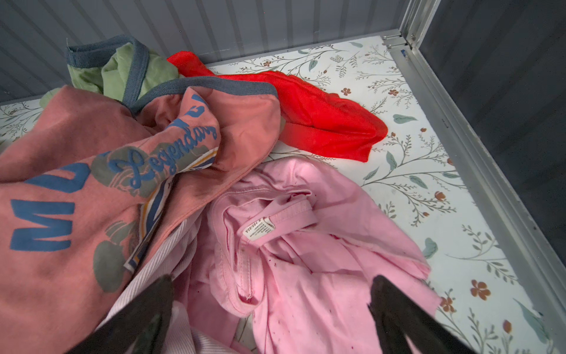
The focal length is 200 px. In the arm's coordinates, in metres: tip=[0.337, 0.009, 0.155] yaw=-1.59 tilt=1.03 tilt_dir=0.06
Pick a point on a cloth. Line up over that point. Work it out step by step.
Cloth: pixel (297, 240)
Where the gripper would land: (286, 294)
Gap right in the image ~ 0.014 m
Gap up in the image ~ 0.049 m
Image right, in the arm's axes = (cos(yaw), sin(yaw)) = (cos(-1.59), sin(-1.59)) = (-0.019, -1.000)
Image up, in the arm's axes = (-sin(yaw), cos(yaw)) = (1.000, -0.019)
Move = gap right * image right + gap up * image up = 0.014 * (-0.019, -1.000) + 0.049 * (1.000, -0.019) = (0.049, -0.015) m
New position = tip + move = (0.337, 0.009) + (0.049, -0.015) = (0.386, -0.006) m
Length of the move = sqrt(0.049**2 + (-0.015)**2) = 0.051 m
Already lined up (within 0.02 m)? 0.051 >= 0.02, so no
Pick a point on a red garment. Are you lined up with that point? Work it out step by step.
Red garment: pixel (331, 128)
Where the gripper would land: (286, 294)
Gap right in the image ~ 0.072 m
Gap up in the image ~ 0.190 m
Image right, in the arm's axes = (cos(yaw), sin(yaw)) = (cos(-1.59), sin(-1.59)) = (-0.019, -1.000)
Image up, in the arm's axes = (-sin(yaw), cos(yaw)) = (1.000, -0.019)
Move = gap right * image right + gap up * image up = 0.072 * (-0.019, -1.000) + 0.190 * (1.000, -0.019) = (0.189, -0.076) m
New position = tip + move = (0.337, 0.009) + (0.189, -0.076) = (0.526, -0.067) m
Length of the move = sqrt(0.189**2 + (-0.076)**2) = 0.204 m
Lined up (within 0.02 m)? 0.204 >= 0.02, so no
